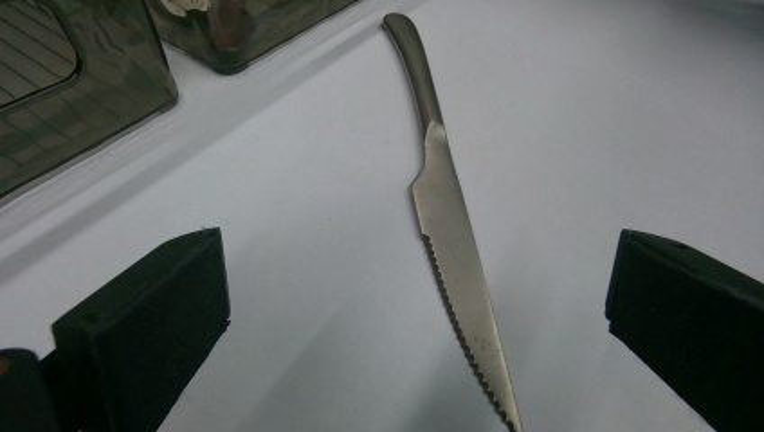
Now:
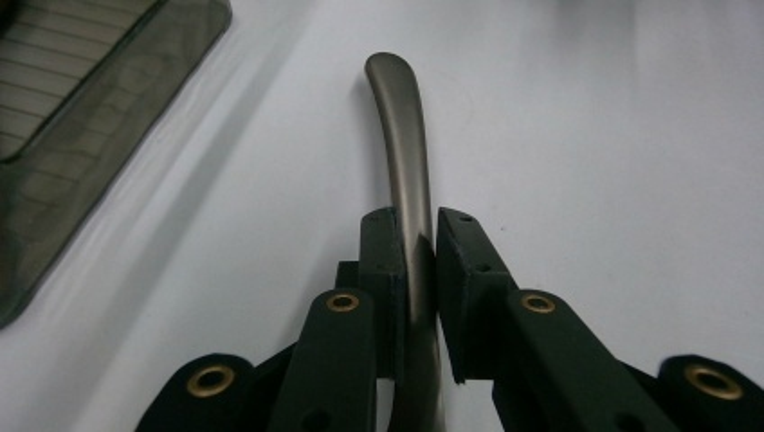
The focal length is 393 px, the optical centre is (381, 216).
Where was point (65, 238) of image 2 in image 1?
[268, 49]
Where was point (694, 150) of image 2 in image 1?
[675, 122]
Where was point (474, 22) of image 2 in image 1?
[541, 25]
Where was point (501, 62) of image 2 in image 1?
[551, 47]
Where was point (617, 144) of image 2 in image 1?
[616, 105]
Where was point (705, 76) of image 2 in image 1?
[706, 90]
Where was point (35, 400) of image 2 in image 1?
[234, 107]
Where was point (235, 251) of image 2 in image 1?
[351, 83]
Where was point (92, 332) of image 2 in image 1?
[267, 92]
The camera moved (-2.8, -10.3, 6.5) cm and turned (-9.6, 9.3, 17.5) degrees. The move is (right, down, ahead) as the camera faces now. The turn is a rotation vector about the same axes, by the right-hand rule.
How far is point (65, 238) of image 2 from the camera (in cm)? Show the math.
Same point in image 1: (268, 49)
Lens distortion: small
With the camera's turn undone = (268, 49) rotated by (9.6, -9.3, -17.5) degrees = (117, 10)
Shift in y = 10 − 238 = -228 px
Pixels from centre = 10 − 216 = -206 px
Depth = (focal length × move down − pixels from centre × move ahead) ÷ shift = (393 × (-10.3) − (-206) × 6.5) ÷ (-228) = (-4047.9 − (-1339)) ÷ (-228) = -2708.9 ÷ (-228) = 11.9 cm
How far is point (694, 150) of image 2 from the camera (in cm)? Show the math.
Same point in image 1: (675, 122)
Lens distortion: small
With the camera's turn undone = (675, 122) rotated by (9.6, -9.3, -17.5) degrees = (554, -12)
Shift in y = -12 − 150 = -162 px
Pixels from centre = -12 − 216 = -228 px
Depth = (focal length × move down − pixels from centre × move ahead) ÷ shift = (393 × (-10.3) − (-228) × 6.5) ÷ (-162) = (-4047.9 − (-1482)) ÷ (-162) = -2565.9 ÷ (-162) = 15.8 cm
